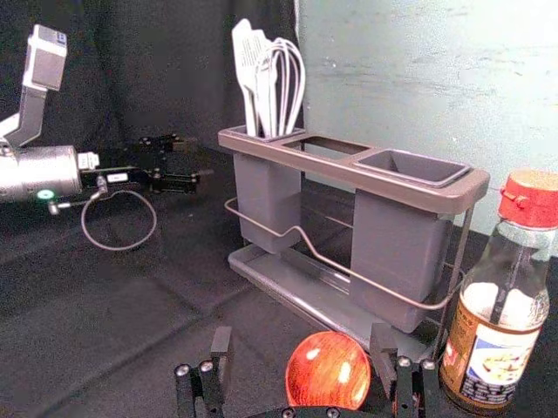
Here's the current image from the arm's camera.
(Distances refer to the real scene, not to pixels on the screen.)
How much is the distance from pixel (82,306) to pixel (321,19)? 82.4 centimeters
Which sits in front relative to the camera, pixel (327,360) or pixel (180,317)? pixel (327,360)
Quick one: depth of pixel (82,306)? 35.8 centimeters
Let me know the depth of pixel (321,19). 85.4 centimeters
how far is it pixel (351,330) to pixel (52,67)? 34.6 centimeters
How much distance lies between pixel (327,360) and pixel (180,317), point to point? 15.6 centimeters
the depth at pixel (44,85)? 30.2 centimeters
